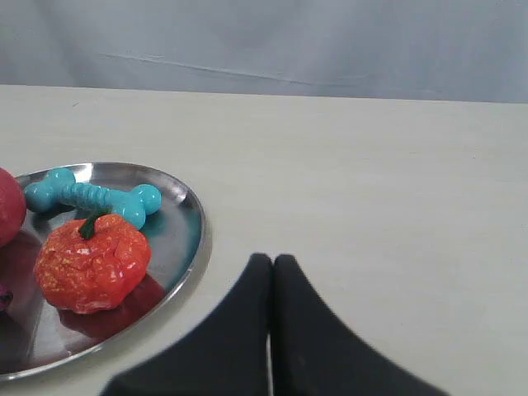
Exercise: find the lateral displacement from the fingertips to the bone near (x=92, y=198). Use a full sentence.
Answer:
Relative to the jaws, the side-to-side position of the bone near (x=92, y=198) is 0.166 m to the left.
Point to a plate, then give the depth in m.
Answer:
(x=186, y=236), 0.385 m
